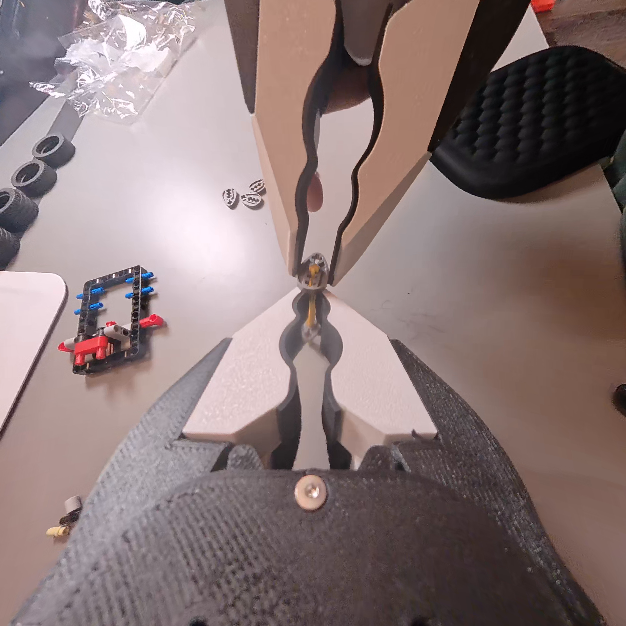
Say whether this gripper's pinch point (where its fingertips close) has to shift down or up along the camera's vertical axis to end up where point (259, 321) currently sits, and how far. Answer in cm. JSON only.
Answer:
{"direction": "down", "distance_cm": 1.8}

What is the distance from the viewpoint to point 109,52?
356 millimetres

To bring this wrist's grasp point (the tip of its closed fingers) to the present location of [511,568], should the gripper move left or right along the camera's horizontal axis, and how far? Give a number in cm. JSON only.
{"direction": "right", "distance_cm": 3.1}

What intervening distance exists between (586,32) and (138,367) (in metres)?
2.386

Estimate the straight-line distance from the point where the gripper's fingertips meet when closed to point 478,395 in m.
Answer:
0.129

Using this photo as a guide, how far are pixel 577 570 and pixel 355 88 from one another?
273 millimetres

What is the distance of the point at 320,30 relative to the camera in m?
0.083

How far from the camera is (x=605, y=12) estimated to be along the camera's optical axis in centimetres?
136.5

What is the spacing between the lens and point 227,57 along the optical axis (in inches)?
14.20

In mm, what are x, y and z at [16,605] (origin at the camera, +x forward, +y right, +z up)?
(164, -185, -183)

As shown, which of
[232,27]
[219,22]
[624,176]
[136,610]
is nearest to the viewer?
[136,610]

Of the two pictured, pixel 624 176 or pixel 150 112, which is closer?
pixel 624 176

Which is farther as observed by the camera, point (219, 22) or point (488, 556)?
point (219, 22)

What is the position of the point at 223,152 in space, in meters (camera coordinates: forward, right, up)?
(0.292, -0.100, 0.179)

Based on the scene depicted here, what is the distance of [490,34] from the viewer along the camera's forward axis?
79 mm

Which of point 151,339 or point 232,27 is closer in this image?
point 232,27

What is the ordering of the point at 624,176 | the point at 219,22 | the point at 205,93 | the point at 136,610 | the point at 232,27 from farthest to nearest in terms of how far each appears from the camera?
the point at 219,22
the point at 205,93
the point at 624,176
the point at 232,27
the point at 136,610

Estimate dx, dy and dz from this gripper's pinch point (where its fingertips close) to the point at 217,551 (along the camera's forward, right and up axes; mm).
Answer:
(-110, -16, -53)

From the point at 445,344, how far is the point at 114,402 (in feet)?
0.830

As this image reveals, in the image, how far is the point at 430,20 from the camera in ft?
0.261

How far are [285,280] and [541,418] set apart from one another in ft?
0.647

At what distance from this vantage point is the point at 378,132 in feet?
0.310

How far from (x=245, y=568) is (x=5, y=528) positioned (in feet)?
0.881

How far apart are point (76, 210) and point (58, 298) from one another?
0.112m

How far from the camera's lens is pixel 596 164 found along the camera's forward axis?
22.0cm

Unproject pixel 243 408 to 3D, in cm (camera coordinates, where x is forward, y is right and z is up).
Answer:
(7.0, -1.9, -2.5)

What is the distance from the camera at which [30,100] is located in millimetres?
374
